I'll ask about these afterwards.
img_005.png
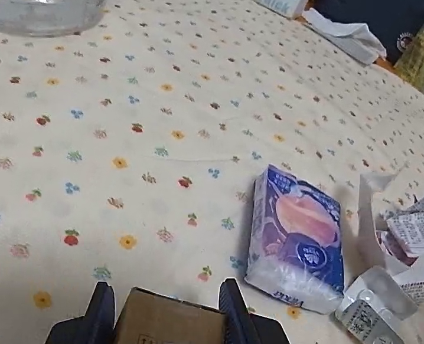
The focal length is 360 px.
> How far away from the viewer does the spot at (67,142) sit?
189 millimeters
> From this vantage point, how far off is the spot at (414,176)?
336 millimeters
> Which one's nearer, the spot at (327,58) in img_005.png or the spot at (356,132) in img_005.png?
The spot at (356,132) in img_005.png
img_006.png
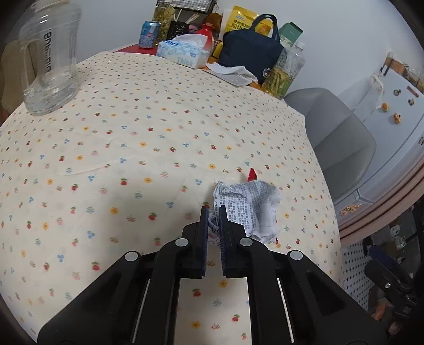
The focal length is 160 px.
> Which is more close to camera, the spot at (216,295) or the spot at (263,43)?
The spot at (216,295)
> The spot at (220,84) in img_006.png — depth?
381 millimeters
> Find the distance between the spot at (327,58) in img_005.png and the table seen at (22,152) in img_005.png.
413 millimeters
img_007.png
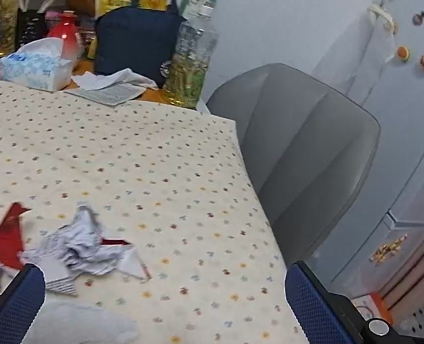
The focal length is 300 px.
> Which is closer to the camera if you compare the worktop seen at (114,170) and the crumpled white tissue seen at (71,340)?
The crumpled white tissue
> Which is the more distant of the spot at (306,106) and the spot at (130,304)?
The spot at (306,106)
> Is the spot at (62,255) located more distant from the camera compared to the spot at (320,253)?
No
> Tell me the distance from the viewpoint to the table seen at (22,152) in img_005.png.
172 millimeters
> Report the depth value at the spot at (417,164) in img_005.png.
359 millimeters
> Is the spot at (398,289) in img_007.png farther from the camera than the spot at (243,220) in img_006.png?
Yes
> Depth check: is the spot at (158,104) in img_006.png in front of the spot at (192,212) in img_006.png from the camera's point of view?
No
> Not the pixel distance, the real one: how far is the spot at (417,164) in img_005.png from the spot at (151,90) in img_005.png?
297 millimeters
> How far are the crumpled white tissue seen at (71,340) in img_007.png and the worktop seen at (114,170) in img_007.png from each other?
241 millimeters
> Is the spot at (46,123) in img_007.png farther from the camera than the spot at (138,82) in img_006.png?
Yes
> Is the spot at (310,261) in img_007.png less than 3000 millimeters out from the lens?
Yes
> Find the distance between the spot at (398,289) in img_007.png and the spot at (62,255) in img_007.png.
1592 millimeters
